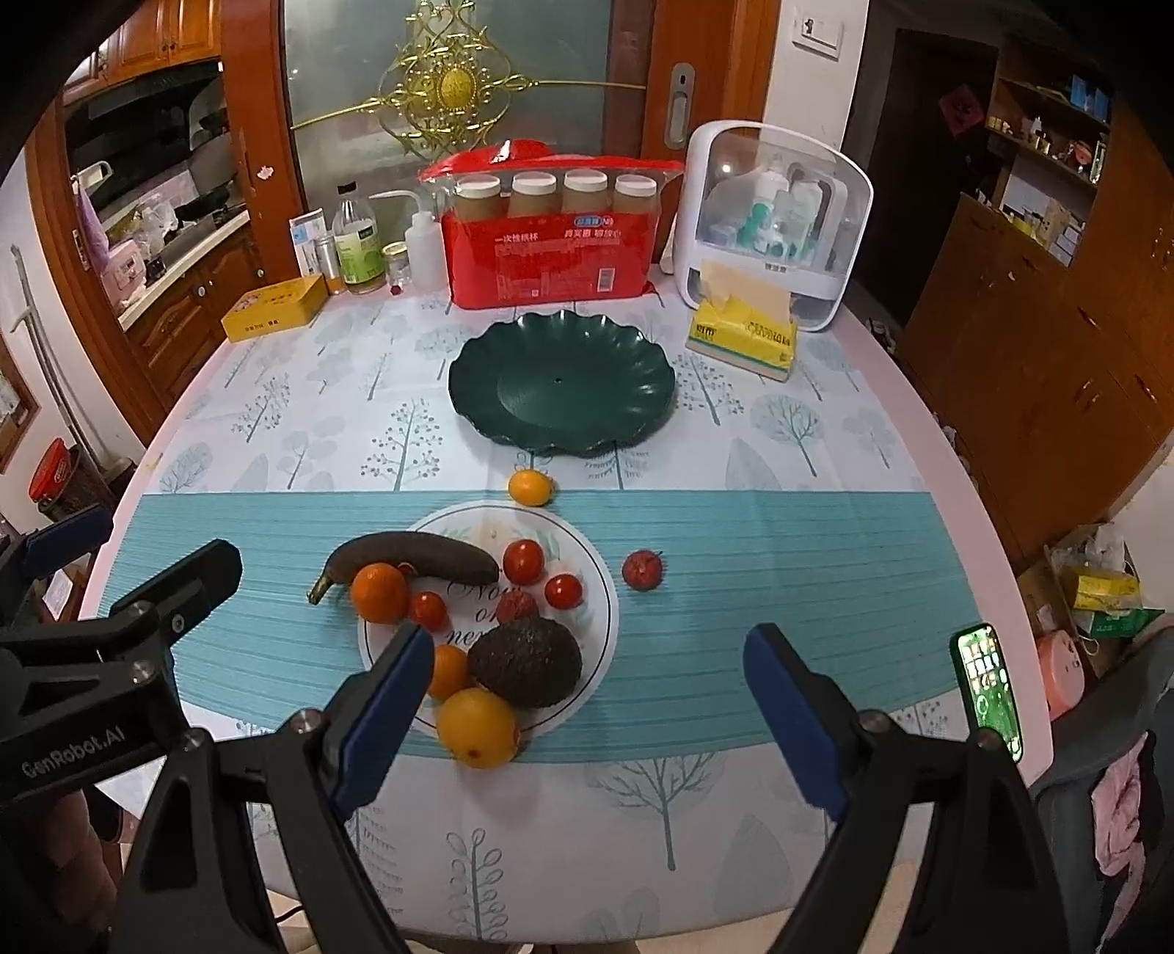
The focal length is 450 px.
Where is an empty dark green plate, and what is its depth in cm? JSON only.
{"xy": [562, 386], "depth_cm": 47.2}
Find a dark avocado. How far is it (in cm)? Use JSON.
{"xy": [525, 661], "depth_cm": 25.7}
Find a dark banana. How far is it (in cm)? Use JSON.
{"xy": [419, 558], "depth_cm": 31.9}
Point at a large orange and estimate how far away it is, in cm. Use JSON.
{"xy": [478, 727], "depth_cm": 23.5}
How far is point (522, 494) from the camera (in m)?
0.37
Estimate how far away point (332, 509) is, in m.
0.37
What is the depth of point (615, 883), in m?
0.21
